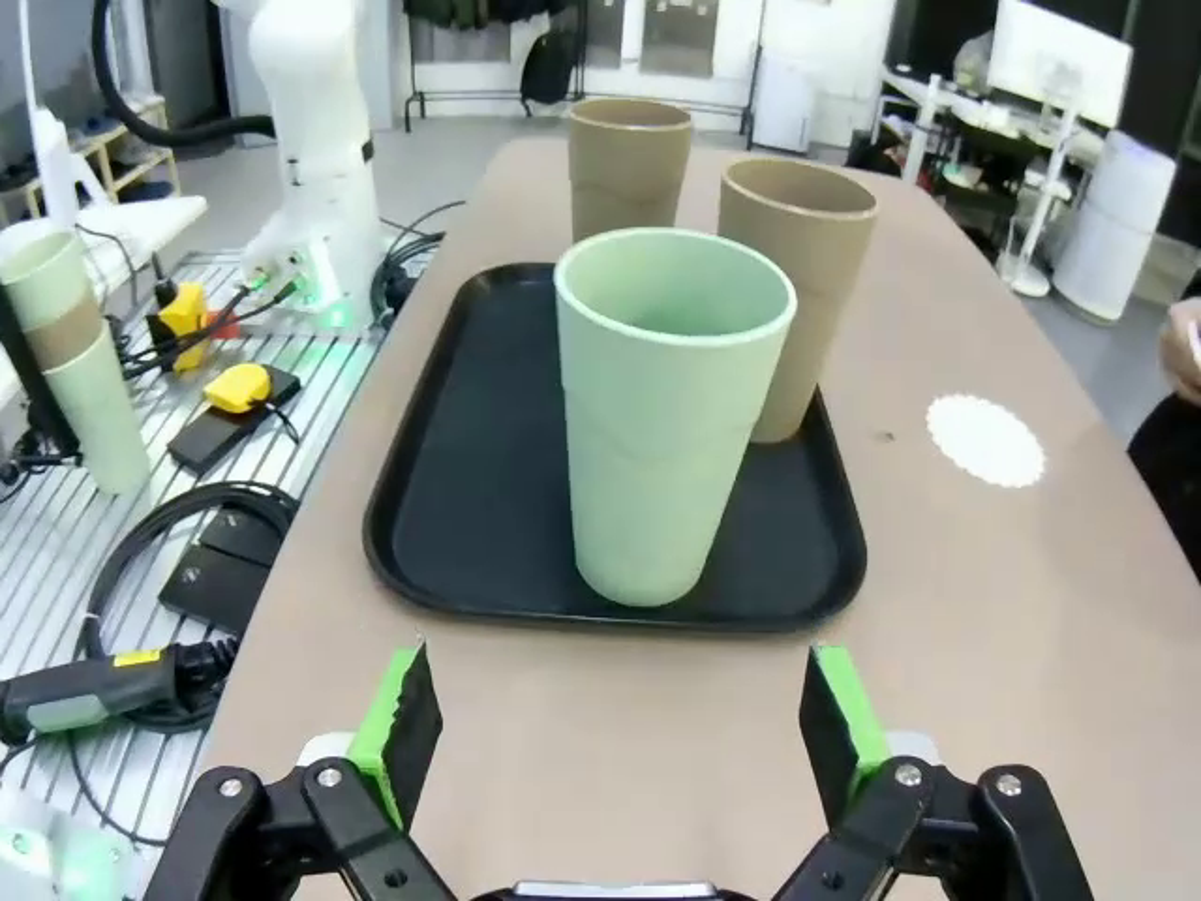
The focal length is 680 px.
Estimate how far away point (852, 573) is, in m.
0.330
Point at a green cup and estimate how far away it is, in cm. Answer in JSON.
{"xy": [667, 402], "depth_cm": 22.3}
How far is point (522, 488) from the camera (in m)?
0.378
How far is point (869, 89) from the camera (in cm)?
351.4
